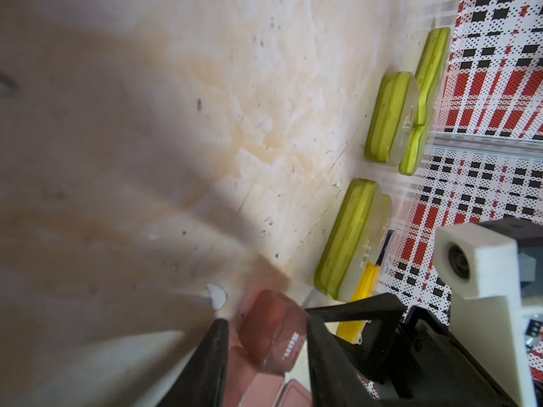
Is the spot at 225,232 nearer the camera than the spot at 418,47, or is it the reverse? spot at 225,232
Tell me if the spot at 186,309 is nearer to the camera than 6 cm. no
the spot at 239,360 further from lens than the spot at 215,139 yes
